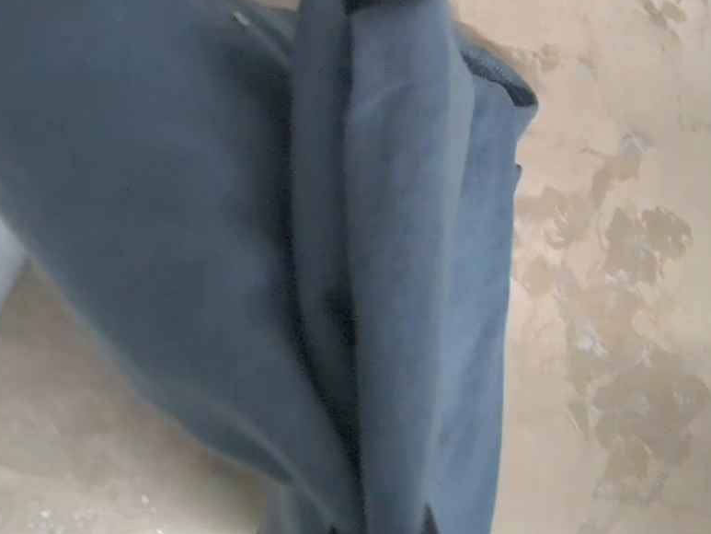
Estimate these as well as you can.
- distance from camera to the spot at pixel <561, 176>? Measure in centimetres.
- 30.8 cm
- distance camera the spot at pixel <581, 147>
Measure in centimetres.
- 31.1 cm
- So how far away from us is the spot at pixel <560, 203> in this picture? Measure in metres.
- 0.309 m
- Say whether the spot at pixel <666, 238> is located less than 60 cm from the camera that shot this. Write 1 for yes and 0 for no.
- 1
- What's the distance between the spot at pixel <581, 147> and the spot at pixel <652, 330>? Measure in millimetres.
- 102 mm
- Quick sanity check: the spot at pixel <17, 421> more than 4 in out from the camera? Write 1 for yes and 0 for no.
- 1
